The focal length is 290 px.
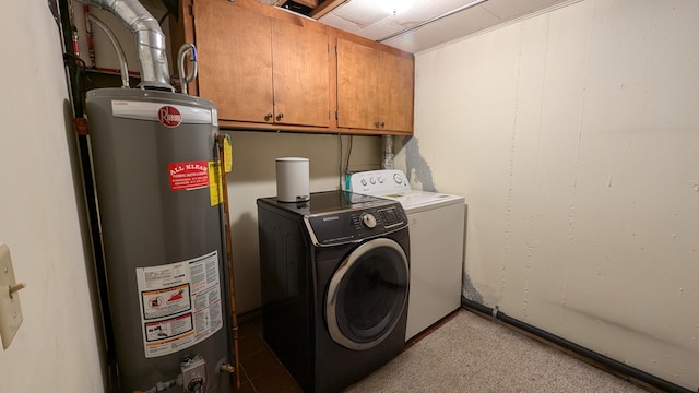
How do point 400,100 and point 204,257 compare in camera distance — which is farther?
point 400,100

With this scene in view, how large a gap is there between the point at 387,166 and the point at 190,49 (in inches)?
70.6

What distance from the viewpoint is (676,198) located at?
1393 mm

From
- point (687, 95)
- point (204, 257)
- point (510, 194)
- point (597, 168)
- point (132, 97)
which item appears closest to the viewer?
point (132, 97)

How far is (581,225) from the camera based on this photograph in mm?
1694

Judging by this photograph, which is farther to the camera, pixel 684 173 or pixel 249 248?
pixel 249 248

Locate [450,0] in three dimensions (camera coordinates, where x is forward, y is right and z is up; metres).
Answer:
(1.61, 0.57, 1.11)

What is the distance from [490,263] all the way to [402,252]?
0.93 meters

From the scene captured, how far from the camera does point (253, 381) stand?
156 cm

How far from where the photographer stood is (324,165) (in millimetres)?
2404

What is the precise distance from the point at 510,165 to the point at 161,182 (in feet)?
6.61

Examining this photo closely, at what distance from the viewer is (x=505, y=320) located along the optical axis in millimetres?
2066

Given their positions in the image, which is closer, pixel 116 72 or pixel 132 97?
pixel 132 97

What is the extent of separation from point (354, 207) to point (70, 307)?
3.58 ft

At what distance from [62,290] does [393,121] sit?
7.06ft

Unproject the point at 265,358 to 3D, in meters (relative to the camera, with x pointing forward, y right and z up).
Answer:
(1.74, -0.51, -0.99)

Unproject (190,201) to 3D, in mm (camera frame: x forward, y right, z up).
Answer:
(1048, -584, -18)

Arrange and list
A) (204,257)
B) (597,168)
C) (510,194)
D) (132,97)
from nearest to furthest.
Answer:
(132,97), (204,257), (597,168), (510,194)

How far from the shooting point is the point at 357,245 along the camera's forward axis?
1.39 meters

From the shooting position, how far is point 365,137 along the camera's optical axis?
8.79 feet

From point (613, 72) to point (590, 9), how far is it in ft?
1.23

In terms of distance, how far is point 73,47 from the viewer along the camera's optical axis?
108 cm

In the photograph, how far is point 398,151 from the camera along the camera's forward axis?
2.72m
